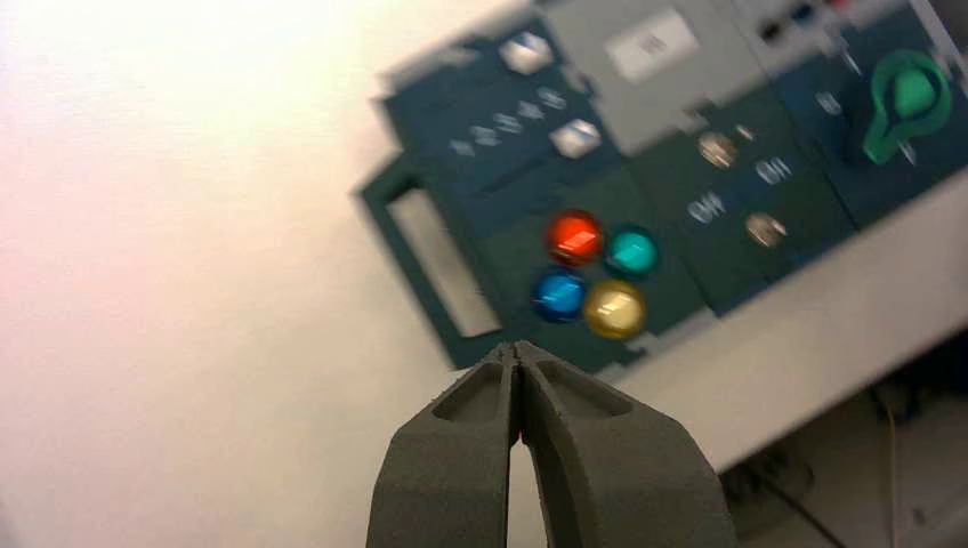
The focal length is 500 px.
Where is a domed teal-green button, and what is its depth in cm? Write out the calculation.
Pixel: (631, 250)
Endpoints: (613, 236), (648, 271)
Size in the image = √((648 − 613)² + (271 − 236)²) = 49 px
Real size ≈ 2.7 cm
Depth = focal length × real size / size in the image = 500 × 2.7 / 49 = 27.6 cm
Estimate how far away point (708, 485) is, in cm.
7.0
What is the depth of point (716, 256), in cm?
28.4
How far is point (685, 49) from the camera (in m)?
0.289
